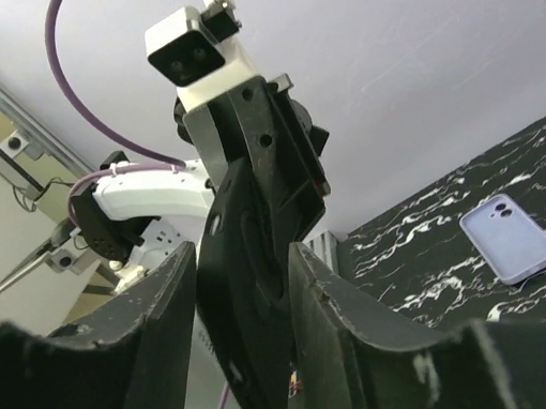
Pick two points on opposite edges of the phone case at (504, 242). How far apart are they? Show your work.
Real size ~ 8.0 cm
Opposite edges: (484, 258), (533, 220)
Apparent size = sqrt((533 - 484)**2 + (258 - 220)**2) = 62 px
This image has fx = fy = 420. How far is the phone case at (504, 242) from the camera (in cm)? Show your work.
Distance = focal length * real size / apparent size = 420 * 8.0 / 62 = 54.2 cm
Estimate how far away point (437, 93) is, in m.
0.729
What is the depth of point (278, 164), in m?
0.267
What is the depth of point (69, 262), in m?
0.954
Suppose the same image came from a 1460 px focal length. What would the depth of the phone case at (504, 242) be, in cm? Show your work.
Distance = focal length * real size / apparent size = 1460 * 8.0 / 62 = 188.4 cm
